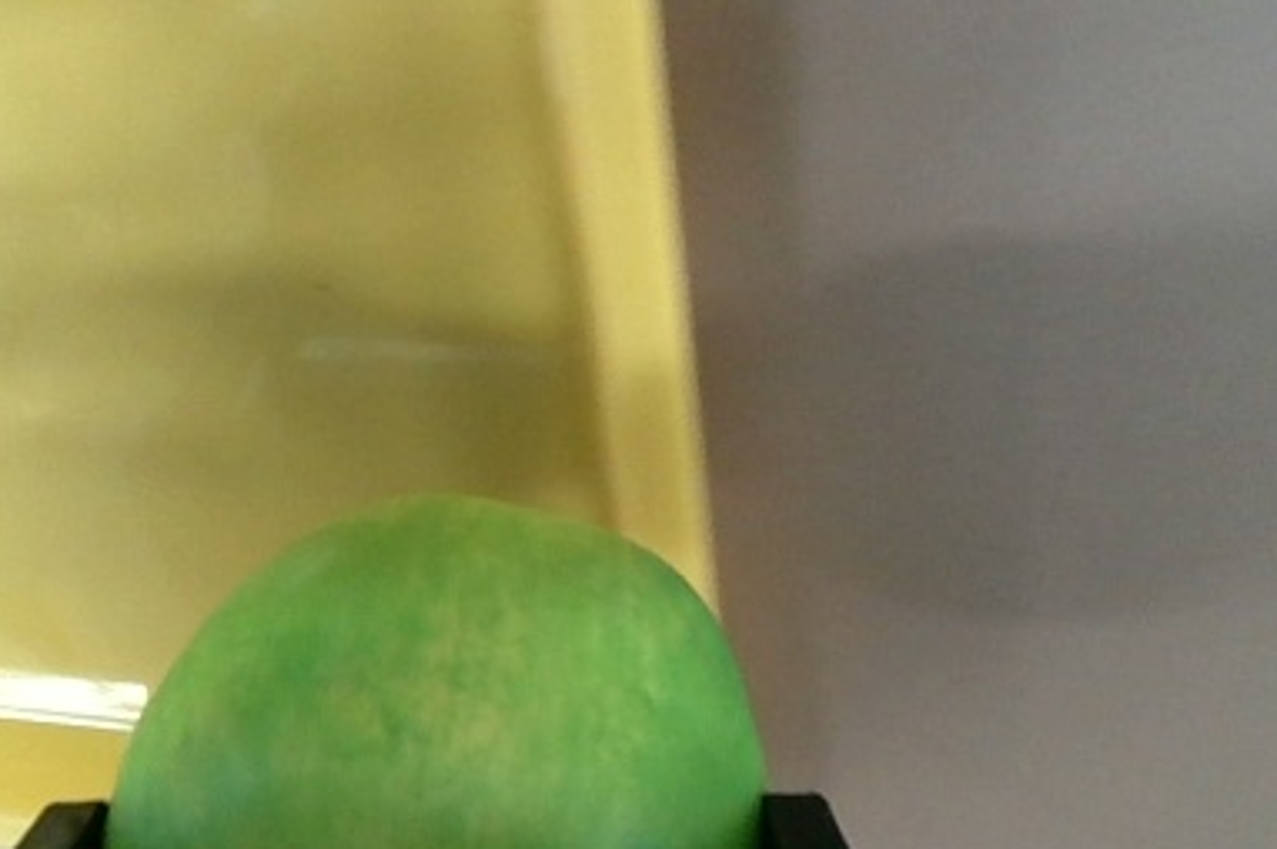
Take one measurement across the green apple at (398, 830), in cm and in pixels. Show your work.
True span ≈ 6.9 cm
Endpoints: (108, 830), (757, 830)
Apparent span = 757 - 108 = 649 px
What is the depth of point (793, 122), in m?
0.227
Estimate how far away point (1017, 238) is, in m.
0.227
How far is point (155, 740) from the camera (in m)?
0.138
